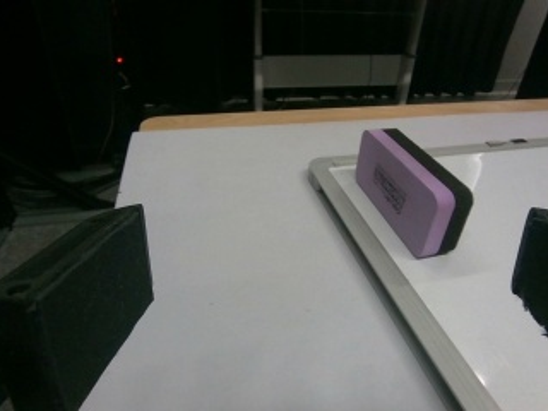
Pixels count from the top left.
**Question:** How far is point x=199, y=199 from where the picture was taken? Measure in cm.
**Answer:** The camera is 32 centimeters from point x=199, y=199.

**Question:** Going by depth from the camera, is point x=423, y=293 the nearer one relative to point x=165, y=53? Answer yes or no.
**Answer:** Yes

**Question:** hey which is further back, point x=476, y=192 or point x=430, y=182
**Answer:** I think point x=476, y=192.

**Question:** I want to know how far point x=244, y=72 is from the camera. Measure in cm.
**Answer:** Maybe 175 centimeters.

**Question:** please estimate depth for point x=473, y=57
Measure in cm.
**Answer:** That's 212 centimeters.

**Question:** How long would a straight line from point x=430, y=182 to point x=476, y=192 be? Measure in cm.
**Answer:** Just about 12 centimeters.

